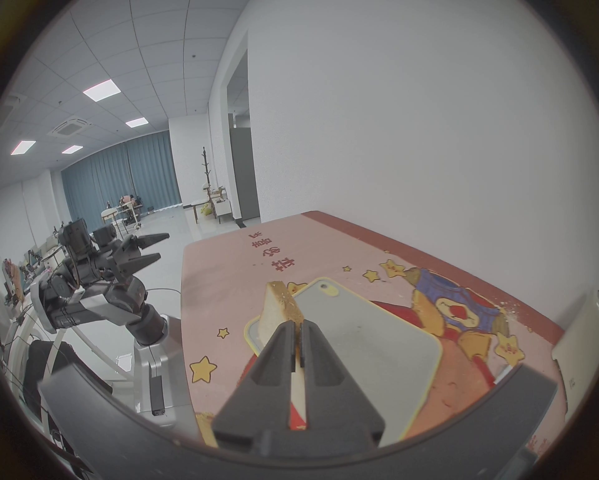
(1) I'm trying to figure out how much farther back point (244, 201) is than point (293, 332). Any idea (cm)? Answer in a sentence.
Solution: Point (244, 201) is more remote from the camera than point (293, 332) by 272.0 cm.
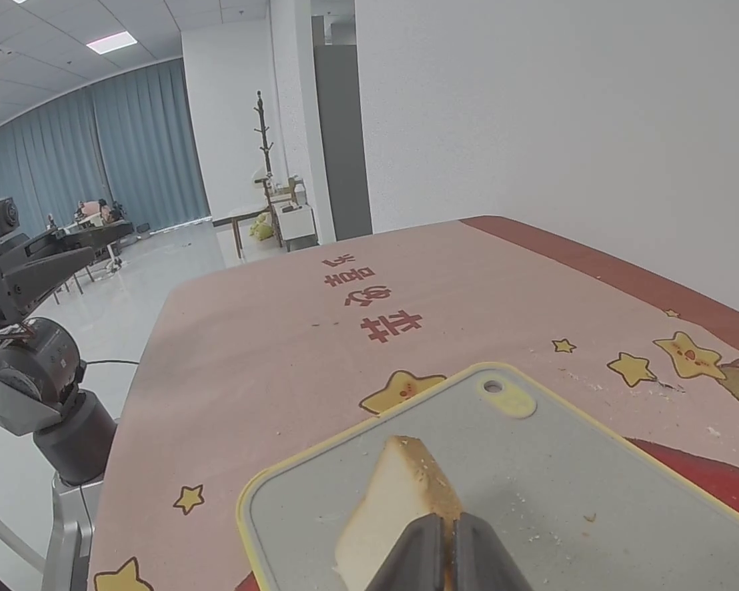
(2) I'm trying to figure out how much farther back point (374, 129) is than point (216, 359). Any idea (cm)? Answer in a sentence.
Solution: Point (374, 129) is more remote from the camera than point (216, 359) by 92.1 cm.
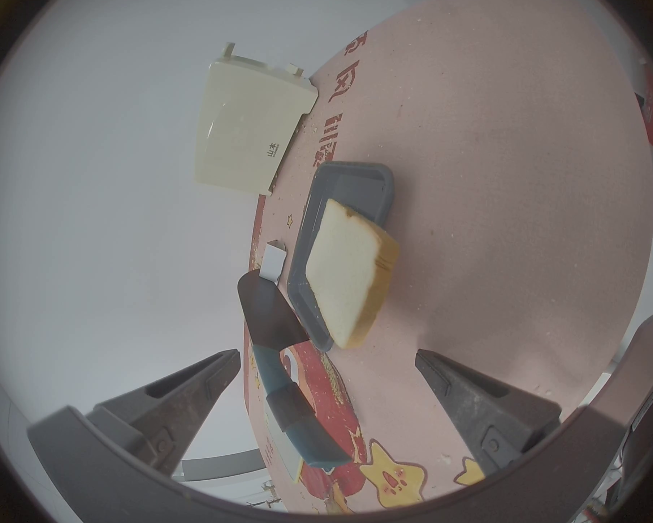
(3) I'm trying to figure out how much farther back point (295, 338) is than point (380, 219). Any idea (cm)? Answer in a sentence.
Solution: Point (295, 338) is more remote from the camera than point (380, 219) by 8.4 cm.
